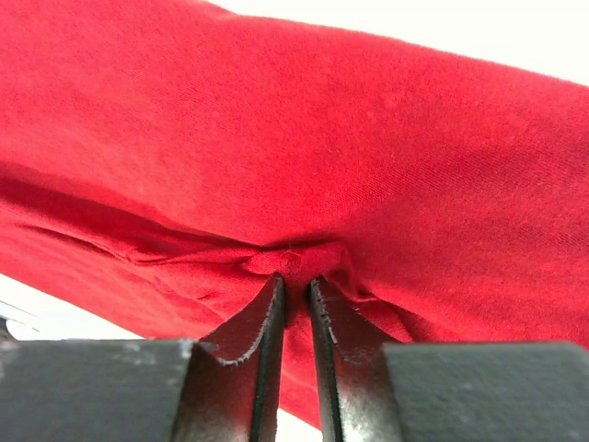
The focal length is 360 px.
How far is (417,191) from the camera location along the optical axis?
120 mm

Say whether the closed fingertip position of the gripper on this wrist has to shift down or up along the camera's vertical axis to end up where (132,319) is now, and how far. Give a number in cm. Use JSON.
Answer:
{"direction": "down", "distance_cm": 5.0}

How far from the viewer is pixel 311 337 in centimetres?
16.6

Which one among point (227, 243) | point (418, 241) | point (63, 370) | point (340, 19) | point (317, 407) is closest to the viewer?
point (63, 370)

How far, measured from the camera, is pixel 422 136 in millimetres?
108

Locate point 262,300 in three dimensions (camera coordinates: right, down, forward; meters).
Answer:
(-0.012, 0.022, 0.110)

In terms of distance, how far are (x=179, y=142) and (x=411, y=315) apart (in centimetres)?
12.2

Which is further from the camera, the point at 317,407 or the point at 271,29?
the point at 317,407

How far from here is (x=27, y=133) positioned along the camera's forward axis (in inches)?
6.59

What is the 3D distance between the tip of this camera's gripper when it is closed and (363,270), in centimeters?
2.7

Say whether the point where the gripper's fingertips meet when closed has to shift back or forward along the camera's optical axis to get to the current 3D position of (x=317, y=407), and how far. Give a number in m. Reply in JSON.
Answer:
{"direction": "forward", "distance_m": 0.082}

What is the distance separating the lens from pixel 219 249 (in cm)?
16.8

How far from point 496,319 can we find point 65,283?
0.28 m

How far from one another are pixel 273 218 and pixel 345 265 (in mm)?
35

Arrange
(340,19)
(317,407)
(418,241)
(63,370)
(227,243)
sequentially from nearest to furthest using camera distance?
1. (63,370)
2. (340,19)
3. (418,241)
4. (227,243)
5. (317,407)

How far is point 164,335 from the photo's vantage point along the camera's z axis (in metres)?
0.26

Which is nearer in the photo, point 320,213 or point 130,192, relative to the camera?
point 320,213

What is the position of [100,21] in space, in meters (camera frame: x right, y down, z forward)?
(-0.068, -0.069, 0.121)

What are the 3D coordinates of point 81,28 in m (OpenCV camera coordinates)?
(-0.077, -0.069, 0.125)

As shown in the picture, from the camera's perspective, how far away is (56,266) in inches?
9.89

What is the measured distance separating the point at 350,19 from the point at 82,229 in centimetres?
16.1

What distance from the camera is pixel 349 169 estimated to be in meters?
0.12

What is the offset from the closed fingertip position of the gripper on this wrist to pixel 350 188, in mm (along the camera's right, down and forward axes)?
(18, -31, -22)

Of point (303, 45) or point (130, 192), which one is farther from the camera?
point (130, 192)

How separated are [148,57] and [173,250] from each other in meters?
0.09

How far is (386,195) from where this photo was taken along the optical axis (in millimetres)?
125
